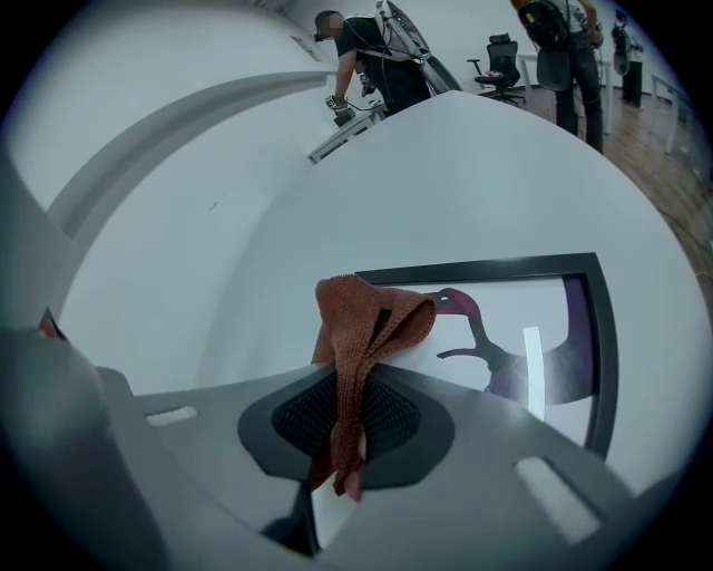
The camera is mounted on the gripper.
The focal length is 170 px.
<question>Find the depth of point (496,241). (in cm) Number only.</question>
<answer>10.7</answer>
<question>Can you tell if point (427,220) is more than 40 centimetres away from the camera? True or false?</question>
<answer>False.</answer>
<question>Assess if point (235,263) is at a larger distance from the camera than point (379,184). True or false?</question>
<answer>True.</answer>
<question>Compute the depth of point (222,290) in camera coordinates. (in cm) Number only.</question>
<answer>58.1</answer>
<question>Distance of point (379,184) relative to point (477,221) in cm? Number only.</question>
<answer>17.5</answer>
